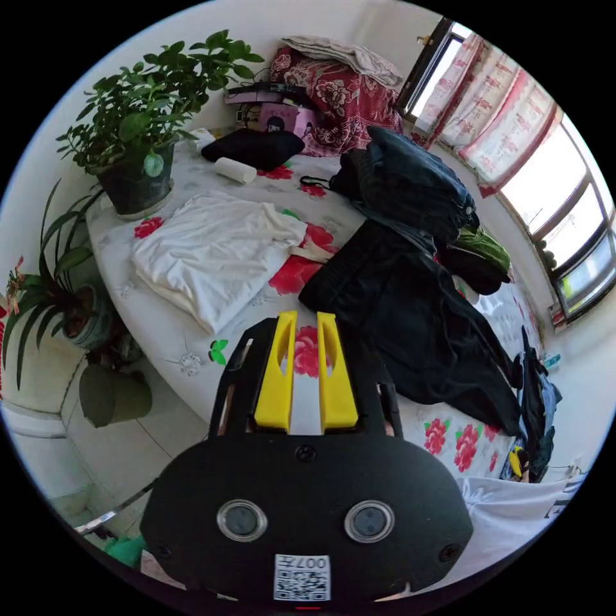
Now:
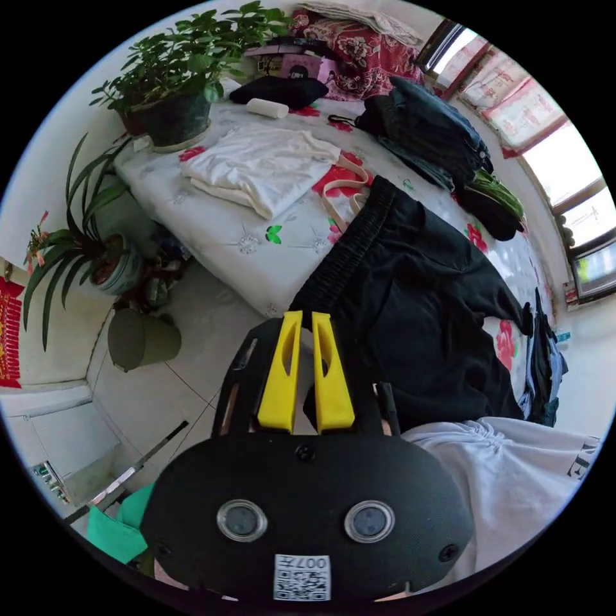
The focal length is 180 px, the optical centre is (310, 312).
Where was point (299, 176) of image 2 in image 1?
[253, 270]
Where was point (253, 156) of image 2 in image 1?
[204, 241]
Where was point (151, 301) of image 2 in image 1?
[123, 357]
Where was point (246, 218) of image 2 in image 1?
[189, 328]
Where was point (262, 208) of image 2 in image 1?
[203, 321]
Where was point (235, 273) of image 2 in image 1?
[180, 393]
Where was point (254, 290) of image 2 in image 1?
[200, 413]
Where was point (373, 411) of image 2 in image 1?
on the gripper
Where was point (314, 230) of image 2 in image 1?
hidden
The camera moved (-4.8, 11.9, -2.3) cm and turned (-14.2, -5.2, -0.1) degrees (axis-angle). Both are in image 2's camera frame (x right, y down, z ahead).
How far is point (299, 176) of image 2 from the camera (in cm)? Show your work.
In image 1: (253, 270)
Lens distortion: too large to triangulate
Depth: about 28.0 cm
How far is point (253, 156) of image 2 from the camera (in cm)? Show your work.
In image 1: (204, 241)
Lens distortion: too large to triangulate
Depth: about 26.6 cm
